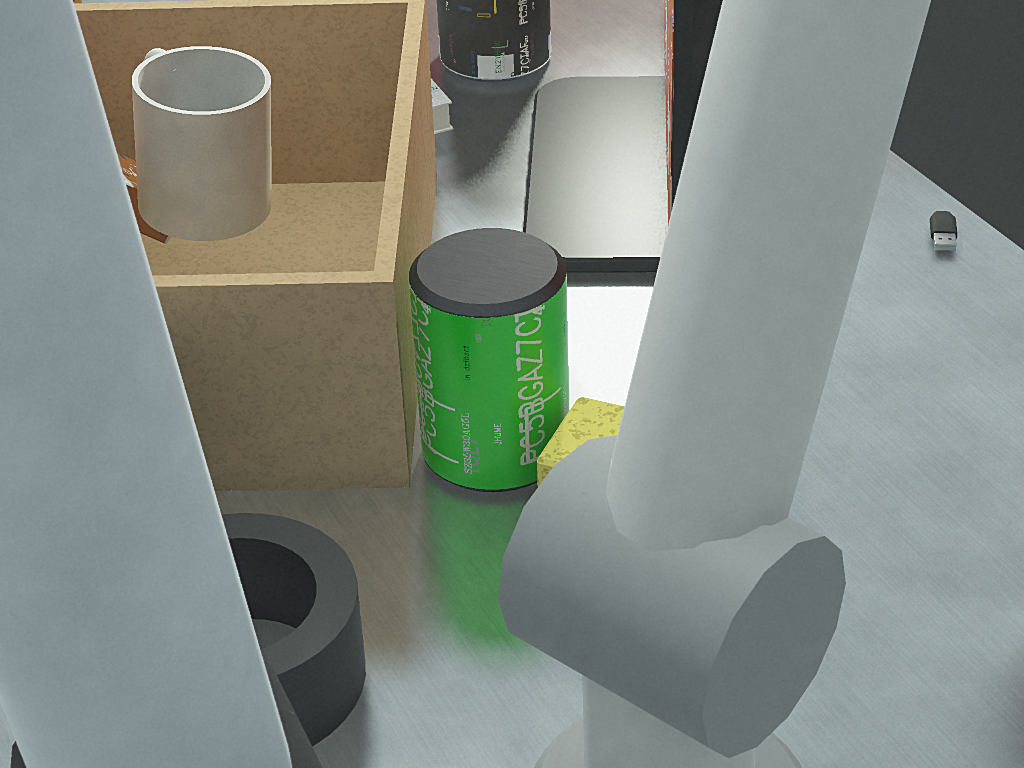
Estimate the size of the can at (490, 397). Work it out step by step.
Actual span ≈ 12.6 cm
Edges: (486, 228), (493, 491)
Apparent span = √((493 - 486)² + (491 - 228)²) = 263 px
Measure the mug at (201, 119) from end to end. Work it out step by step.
Actual span ≈ 10.5 cm
Edges: (201, 46), (202, 240)
Apparent span = √((202 - 201)² + (240 - 46)²) = 194 px
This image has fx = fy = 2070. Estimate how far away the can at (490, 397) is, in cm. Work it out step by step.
Distance = focal length · actual span / apparent span = 2070 · 12.6 / 263 = 99.2 cm
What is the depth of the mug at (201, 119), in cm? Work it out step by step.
Distance = focal length · actual span / apparent span = 2070 · 10.5 / 194 = 112.0 cm
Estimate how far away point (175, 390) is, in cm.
53.7
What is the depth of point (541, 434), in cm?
99.1
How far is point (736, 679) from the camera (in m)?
0.698
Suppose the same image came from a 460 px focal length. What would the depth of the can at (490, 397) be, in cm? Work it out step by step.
Distance = focal length · actual span / apparent span = 460 · 12.6 / 263 = 22.0 cm
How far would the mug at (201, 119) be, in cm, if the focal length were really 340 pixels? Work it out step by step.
Distance = focal length · actual span / apparent span = 340 · 10.5 / 194 = 18.4 cm
